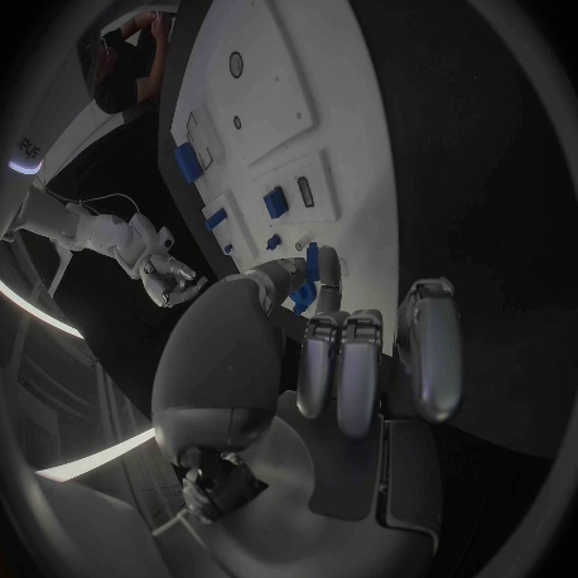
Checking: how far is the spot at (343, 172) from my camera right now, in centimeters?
12.2
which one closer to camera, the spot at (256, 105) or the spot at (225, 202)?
spot at (256, 105)
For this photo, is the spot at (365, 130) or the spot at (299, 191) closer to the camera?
spot at (365, 130)
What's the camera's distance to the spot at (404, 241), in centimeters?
12.1
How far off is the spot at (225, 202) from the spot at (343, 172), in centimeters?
20.9
